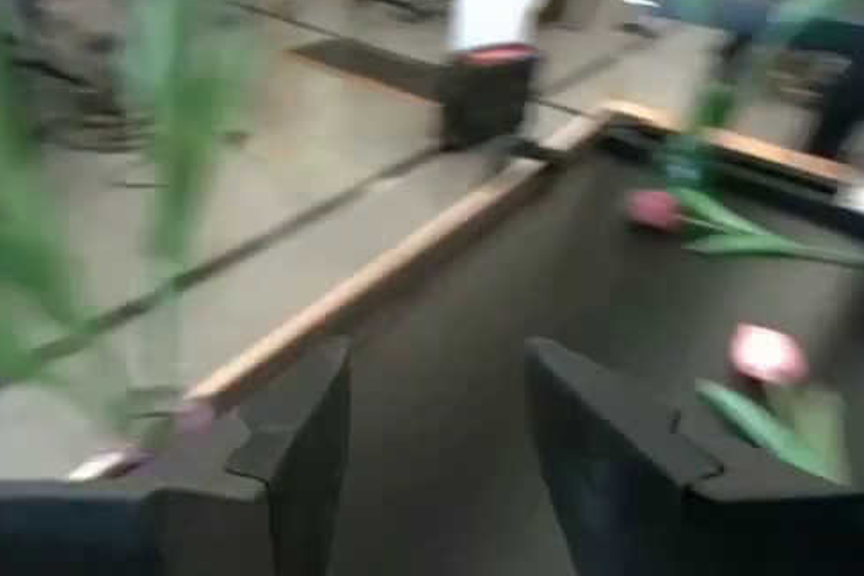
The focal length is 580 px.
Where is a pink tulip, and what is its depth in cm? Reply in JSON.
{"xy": [767, 356], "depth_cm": 42.2}
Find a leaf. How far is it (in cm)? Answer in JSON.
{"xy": [740, 409], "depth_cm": 39.6}
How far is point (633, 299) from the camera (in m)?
0.503
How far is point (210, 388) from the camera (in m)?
0.396
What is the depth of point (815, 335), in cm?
47.4
